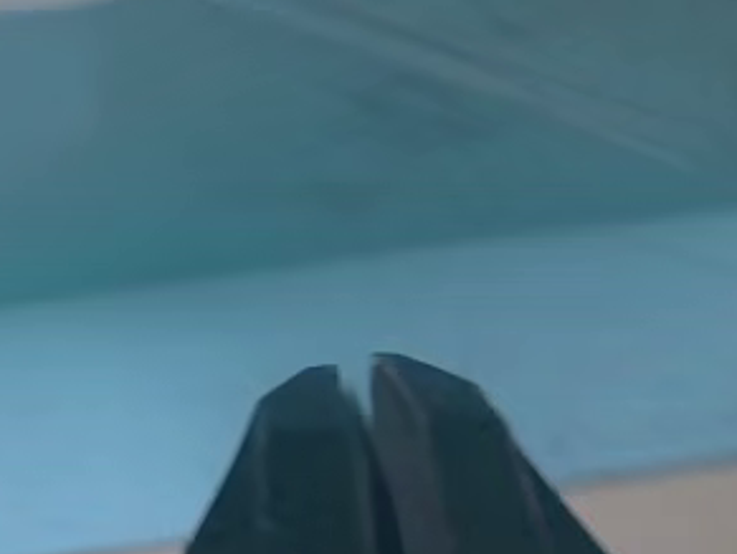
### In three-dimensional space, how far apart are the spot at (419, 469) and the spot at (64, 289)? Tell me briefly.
6 cm or so.

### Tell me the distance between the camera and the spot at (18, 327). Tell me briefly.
Roughly 12 cm.

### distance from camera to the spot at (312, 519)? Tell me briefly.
Its depth is about 7 cm.

